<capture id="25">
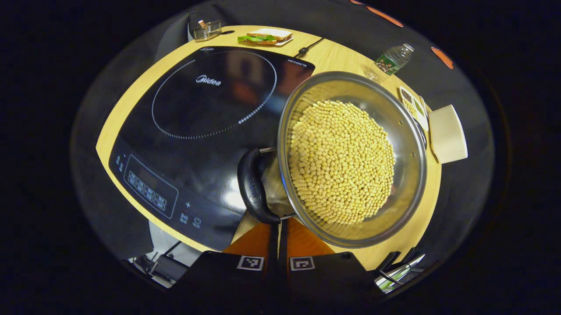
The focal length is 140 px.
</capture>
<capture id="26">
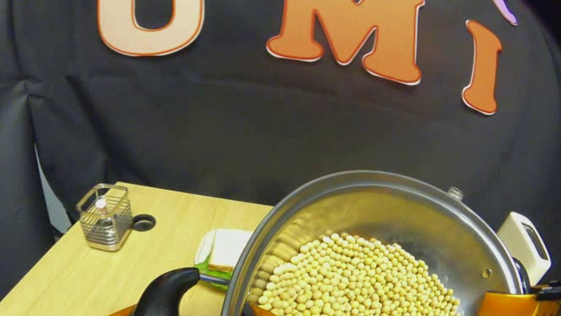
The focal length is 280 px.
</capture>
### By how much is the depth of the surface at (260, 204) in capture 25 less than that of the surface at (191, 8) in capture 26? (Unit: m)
0.334 m

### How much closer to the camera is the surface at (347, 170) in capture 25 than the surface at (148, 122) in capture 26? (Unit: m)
0.424 m

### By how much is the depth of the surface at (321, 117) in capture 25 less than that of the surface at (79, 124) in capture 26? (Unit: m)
0.379 m

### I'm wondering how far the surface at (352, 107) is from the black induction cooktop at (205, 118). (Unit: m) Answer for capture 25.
0.202 m

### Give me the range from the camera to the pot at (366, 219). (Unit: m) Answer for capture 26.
0.232 m

